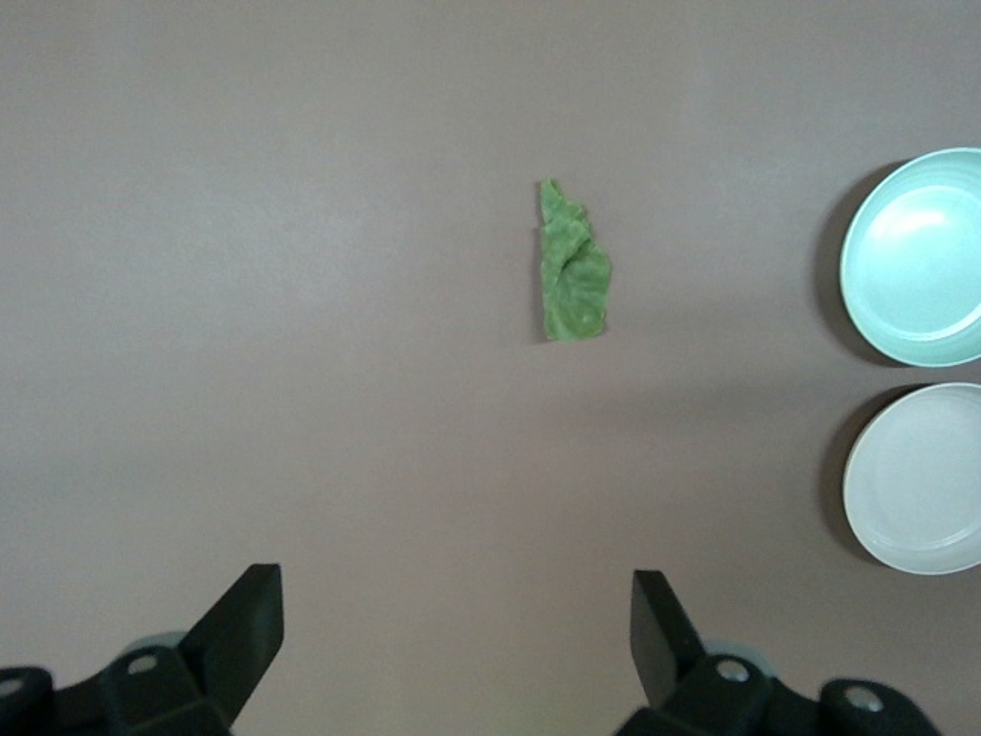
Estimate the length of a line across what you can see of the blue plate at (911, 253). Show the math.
Real span ≈ 18.6 cm
Edge pixels: (910, 161), (910, 364)
Apparent span = 364 - 161 = 203 px
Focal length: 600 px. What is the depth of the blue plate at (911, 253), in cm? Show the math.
Distance from the camera = focal length · real span / apparent span = 600 · 18.6 / 203 = 55.0 cm
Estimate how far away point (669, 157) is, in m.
0.55
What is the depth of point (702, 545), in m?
0.61
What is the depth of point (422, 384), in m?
0.58
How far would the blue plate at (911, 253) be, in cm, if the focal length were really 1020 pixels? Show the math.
Distance from the camera = focal length · real span / apparent span = 1020 · 18.6 / 203 = 93.5 cm
